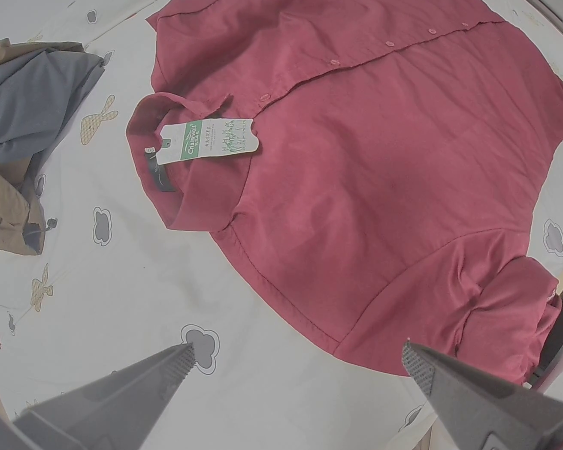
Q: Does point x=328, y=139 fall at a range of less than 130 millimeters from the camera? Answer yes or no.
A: No.
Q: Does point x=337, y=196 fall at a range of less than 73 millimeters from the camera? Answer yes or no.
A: No.
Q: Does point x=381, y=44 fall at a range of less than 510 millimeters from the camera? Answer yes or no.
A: Yes.
